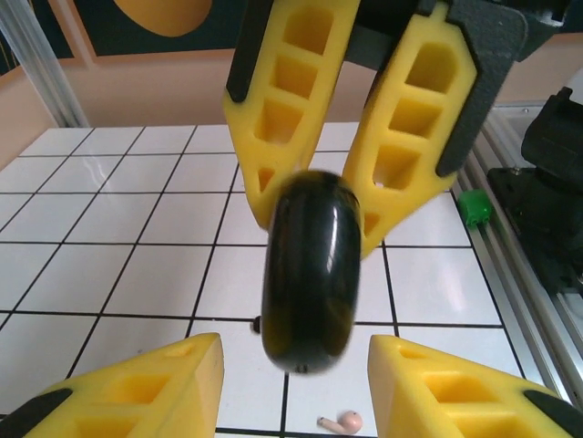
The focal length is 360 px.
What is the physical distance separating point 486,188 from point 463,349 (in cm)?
24.7

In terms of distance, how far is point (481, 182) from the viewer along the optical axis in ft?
1.601

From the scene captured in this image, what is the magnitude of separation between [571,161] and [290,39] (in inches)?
13.66

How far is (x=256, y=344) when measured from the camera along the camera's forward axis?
0.339 m

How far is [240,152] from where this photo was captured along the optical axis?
0.094m

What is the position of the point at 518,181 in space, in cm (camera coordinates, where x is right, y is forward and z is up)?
(30.1, 47.0, 5.2)

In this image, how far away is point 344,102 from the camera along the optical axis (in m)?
0.671

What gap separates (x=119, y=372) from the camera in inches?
2.74

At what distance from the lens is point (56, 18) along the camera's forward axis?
612 millimetres

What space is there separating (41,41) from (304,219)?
0.776 m

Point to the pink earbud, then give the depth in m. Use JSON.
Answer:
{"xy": [339, 422], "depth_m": 0.285}

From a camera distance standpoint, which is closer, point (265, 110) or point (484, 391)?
point (484, 391)

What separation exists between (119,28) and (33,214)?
35.0 centimetres

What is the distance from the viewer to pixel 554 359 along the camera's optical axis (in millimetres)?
313

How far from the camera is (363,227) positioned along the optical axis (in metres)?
0.098

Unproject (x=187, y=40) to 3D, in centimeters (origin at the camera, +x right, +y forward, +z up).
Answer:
(-17.8, 62.2, 31.3)

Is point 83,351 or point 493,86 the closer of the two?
point 493,86

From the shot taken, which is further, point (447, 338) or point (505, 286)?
point (505, 286)
